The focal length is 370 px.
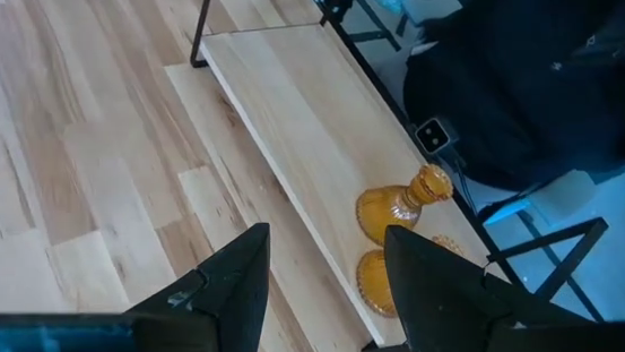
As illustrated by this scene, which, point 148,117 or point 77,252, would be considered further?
point 148,117

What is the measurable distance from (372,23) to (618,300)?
2.205m

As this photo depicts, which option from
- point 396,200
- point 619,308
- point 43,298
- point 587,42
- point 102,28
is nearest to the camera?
point 43,298

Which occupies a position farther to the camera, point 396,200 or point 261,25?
point 261,25

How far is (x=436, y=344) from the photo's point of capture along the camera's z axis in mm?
78

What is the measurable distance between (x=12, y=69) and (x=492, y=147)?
63.5 cm

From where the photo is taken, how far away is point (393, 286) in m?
0.100

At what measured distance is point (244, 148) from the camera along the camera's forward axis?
0.442 m

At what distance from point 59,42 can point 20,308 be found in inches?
11.57

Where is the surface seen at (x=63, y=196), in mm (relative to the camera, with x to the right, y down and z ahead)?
(-231, 19, 329)

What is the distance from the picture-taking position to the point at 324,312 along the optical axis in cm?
38.5

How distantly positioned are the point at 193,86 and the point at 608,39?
0.518m

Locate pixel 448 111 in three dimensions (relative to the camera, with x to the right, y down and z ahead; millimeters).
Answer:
(221, -105, 608)

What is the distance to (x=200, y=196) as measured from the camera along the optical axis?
388 millimetres

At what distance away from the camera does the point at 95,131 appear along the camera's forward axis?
37.2 centimetres

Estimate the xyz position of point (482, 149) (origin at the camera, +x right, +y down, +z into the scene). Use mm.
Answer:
(269, -41, 591)

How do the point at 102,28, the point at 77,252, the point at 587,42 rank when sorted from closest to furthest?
the point at 77,252 → the point at 102,28 → the point at 587,42

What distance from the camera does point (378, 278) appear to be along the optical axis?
0.356 metres

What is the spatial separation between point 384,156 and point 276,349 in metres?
0.261

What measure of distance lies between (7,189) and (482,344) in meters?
0.390

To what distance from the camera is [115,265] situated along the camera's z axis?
32.0 cm

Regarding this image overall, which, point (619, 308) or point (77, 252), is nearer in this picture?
point (77, 252)

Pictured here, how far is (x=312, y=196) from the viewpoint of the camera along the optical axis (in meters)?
0.395
